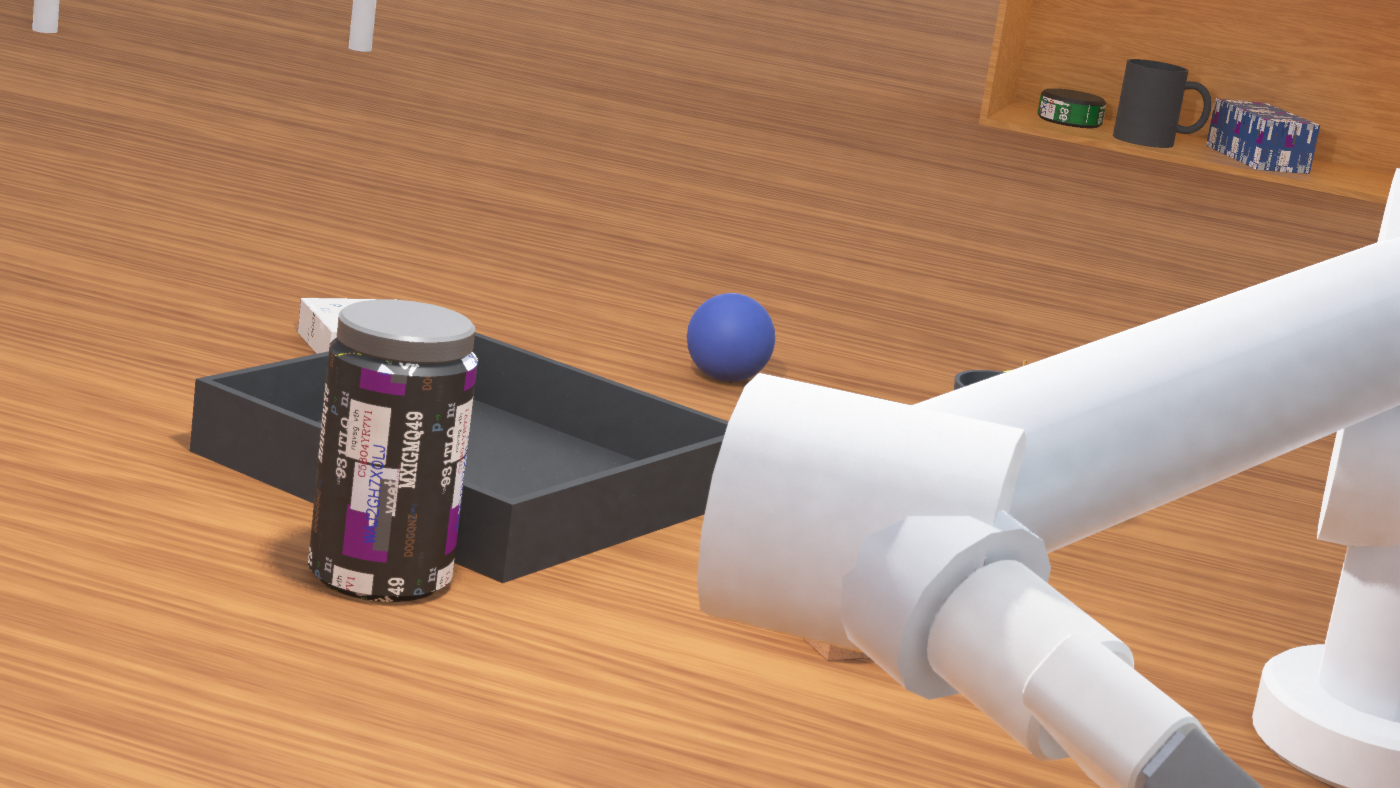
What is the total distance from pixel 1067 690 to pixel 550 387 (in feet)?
2.659

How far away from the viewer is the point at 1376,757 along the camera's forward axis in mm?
1256

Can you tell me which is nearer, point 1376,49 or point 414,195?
point 414,195

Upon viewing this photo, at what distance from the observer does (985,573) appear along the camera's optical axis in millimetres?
948

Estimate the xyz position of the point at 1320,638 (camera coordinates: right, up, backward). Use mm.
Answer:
(378, -149, -1481)

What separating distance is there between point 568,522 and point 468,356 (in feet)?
0.475

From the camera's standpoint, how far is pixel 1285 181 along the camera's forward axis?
2.965 m

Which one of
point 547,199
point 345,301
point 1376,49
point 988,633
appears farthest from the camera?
point 1376,49

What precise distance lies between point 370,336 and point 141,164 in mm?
1021

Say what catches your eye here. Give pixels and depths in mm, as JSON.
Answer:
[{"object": "jar", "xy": [393, 450], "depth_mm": 1300}]

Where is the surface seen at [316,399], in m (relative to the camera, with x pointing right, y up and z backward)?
(-0.251, -0.004, -1.592)

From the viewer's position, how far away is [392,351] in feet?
4.224

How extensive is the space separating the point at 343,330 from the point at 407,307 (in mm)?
50

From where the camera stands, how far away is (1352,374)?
1.156 m

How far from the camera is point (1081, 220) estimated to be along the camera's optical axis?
258.7 centimetres

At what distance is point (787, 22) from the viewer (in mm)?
3708

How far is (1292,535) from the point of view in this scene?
166.5cm

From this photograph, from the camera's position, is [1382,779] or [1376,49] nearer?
[1382,779]
